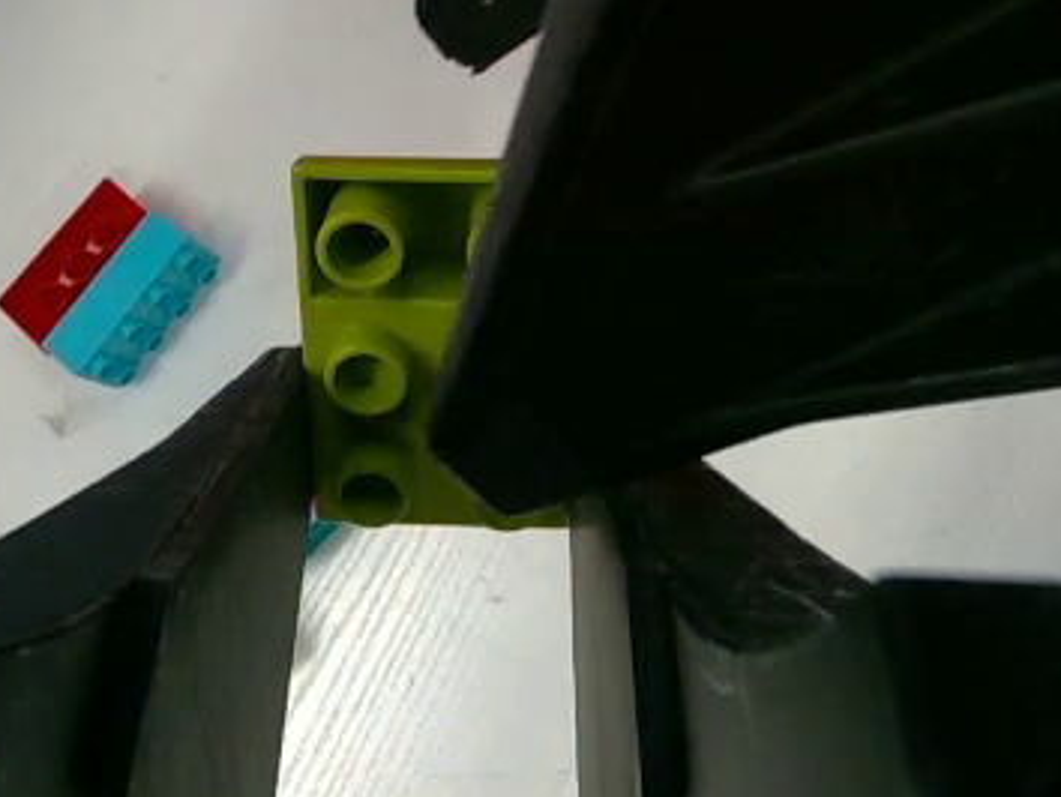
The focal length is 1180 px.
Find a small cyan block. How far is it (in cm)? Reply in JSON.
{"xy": [157, 277], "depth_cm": 41.8}
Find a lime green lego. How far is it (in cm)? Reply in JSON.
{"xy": [382, 229], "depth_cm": 12.8}
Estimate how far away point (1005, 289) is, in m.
0.08
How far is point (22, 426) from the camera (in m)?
0.45
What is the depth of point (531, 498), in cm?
9.8
